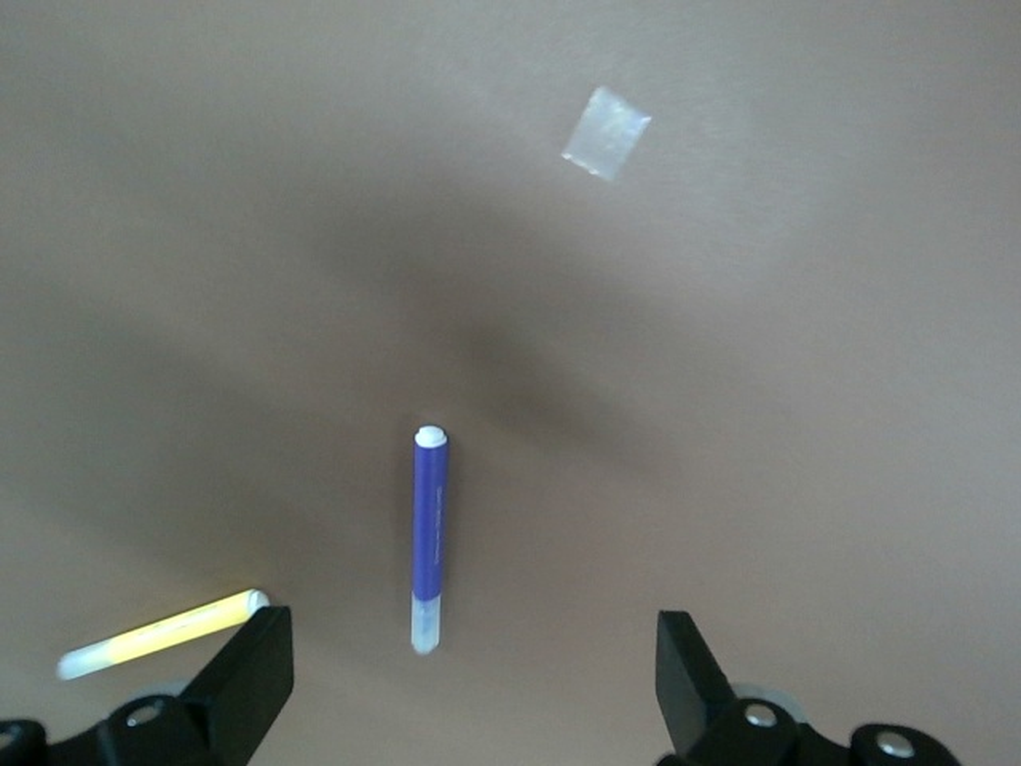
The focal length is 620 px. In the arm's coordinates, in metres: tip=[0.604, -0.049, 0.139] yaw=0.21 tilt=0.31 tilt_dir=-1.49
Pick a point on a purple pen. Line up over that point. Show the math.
Purple pen: pixel (429, 536)
Spot straight below the gripper: (505, 404)
Error right in the image ≈ -0.040 m
Error up in the image ≈ -0.069 m
Image right, in the arm's axes = (cos(yaw), sin(yaw)) = (cos(0.21), sin(0.21)) = (0.978, 0.208)
Image up, in the arm's axes = (-sin(yaw), cos(yaw)) = (-0.208, 0.978)
Move = error right × image right + error up × image up = -0.040 × (0.978, 0.208) + (-0.069) × (-0.208, 0.978) = (-0.025, -0.076) m
Goal = tip + move = (0.604, -0.049) + (-0.025, -0.076) = (0.579, -0.125) m
Distance to move = √((-0.025)² + (-0.076)²) = 0.080 m
Lined up to begin with (within 0.02 m)? 0.080 ≥ 0.02, so no
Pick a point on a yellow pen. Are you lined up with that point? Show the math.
Yellow pen: pixel (160, 634)
Spot straight below the gripper: (505, 404)
Error right in the image ≈ -0.196 m
Error up in the image ≈ -0.134 m
Image right, in the arm's axes = (cos(yaw), sin(yaw)) = (cos(0.21), sin(0.21)) = (0.978, 0.208)
Image up, in the arm's axes = (-sin(yaw), cos(yaw)) = (-0.208, 0.978)
Move = error right × image right + error up × image up = -0.196 × (0.978, 0.208) + (-0.134) × (-0.208, 0.978) = (-0.164, -0.172) m
Goal = tip + move = (0.604, -0.049) + (-0.164, -0.172) = (0.440, -0.221) m
Distance to move = √((-0.164)² + (-0.172)²) = 0.238 m
Lined up (within 0.02 m)? 0.238 ≥ 0.02, so no
